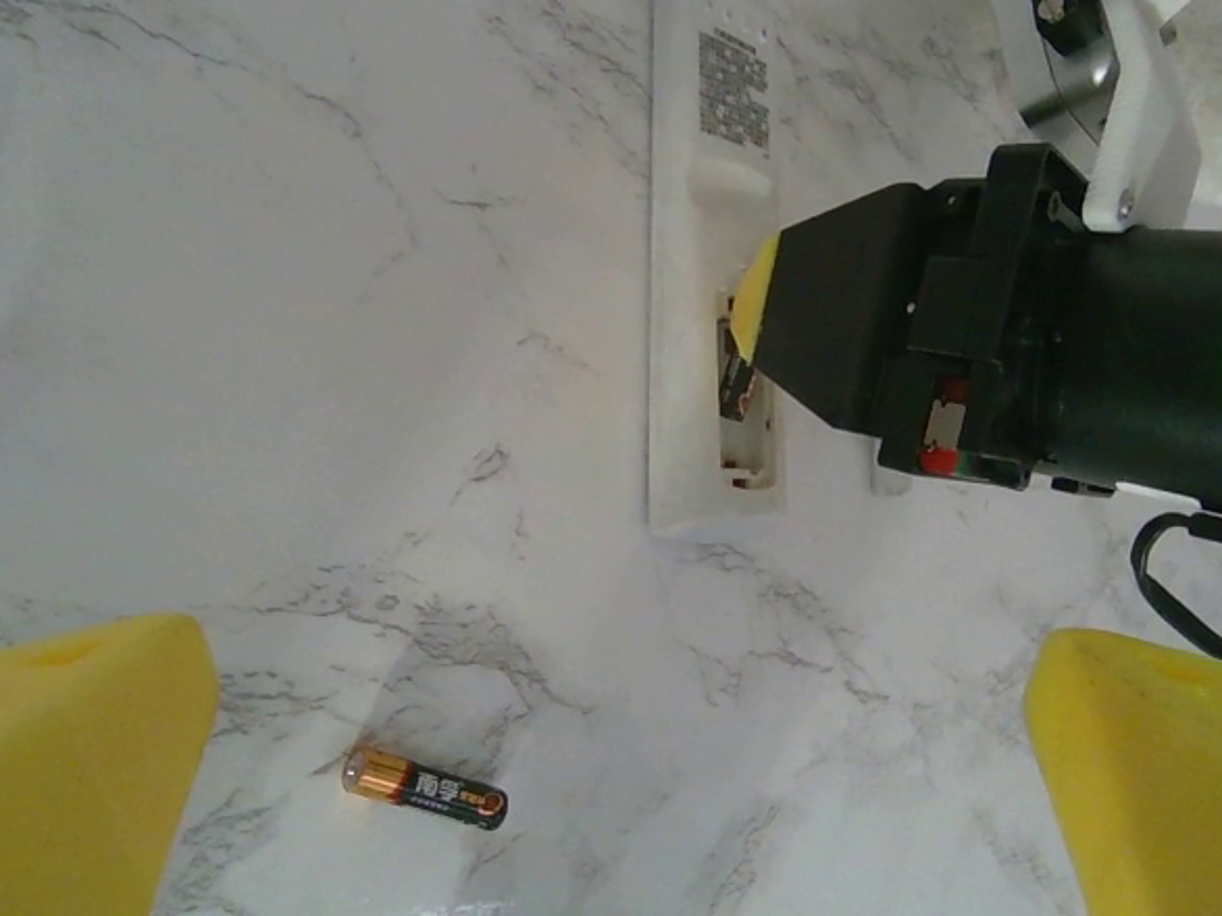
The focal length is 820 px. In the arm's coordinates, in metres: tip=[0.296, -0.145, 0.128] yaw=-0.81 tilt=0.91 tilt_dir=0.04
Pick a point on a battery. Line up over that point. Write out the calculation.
Battery: pixel (377, 775)
Where the gripper would land: (290, 587)
Error right in the image ≈ 0.019 m
Error up in the image ≈ -0.043 m
Image right, in the arm's axes = (cos(yaw), sin(yaw)) = (cos(-0.81), sin(-0.81)) = (0.689, -0.724)
Image up, in the arm's axes = (-sin(yaw), cos(yaw)) = (0.724, 0.689)
Move = error right × image right + error up × image up = 0.019 × (0.689, -0.724) + (-0.043) × (0.724, 0.689) = (-0.018, -0.043) m
Goal = tip + move = (0.296, -0.145) + (-0.018, -0.043) = (0.278, -0.188) m
Distance to move = √((-0.018)² + (-0.043)²) = 0.047 m
Lined up already (within 0.02 m)? 0.047 ≥ 0.02, so no
